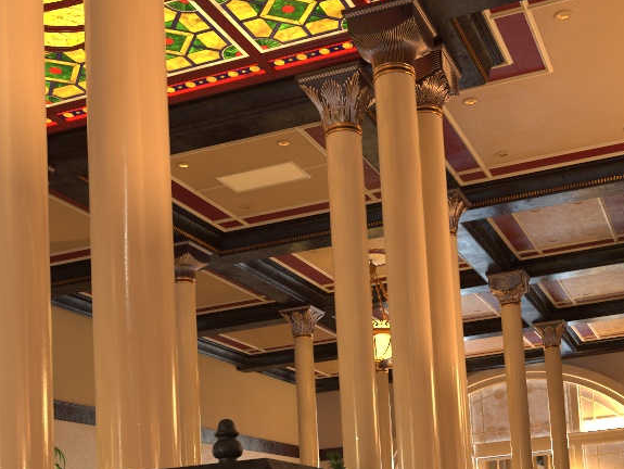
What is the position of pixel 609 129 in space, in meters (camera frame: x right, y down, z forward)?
(3.62, -1.30, 11.84)

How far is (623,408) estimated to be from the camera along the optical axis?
23.0m

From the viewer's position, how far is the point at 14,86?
3707mm

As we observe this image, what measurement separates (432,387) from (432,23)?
329 centimetres

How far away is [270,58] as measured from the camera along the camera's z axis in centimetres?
999

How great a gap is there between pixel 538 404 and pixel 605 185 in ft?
41.0

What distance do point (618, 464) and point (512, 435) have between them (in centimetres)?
875

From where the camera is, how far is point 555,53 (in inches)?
399

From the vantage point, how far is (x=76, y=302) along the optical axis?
17.4m

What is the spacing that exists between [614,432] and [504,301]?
28.9 ft

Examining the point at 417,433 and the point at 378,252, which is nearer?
the point at 417,433

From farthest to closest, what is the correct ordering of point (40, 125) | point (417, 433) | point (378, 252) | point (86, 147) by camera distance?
point (378, 252)
point (86, 147)
point (417, 433)
point (40, 125)

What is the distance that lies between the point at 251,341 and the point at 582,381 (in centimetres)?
863

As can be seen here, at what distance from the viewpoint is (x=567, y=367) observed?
23.8 meters

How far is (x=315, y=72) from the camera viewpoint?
972 cm

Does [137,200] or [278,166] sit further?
[278,166]

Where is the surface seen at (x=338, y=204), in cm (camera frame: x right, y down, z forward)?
(24, -27, 940)

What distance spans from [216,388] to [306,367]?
506cm

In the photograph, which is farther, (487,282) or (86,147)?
(487,282)

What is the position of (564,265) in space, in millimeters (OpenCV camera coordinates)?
(4371, 481, 16405)

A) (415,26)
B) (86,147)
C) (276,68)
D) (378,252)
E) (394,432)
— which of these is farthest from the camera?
(394,432)

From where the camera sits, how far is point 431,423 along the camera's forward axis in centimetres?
761

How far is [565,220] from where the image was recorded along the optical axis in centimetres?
1487
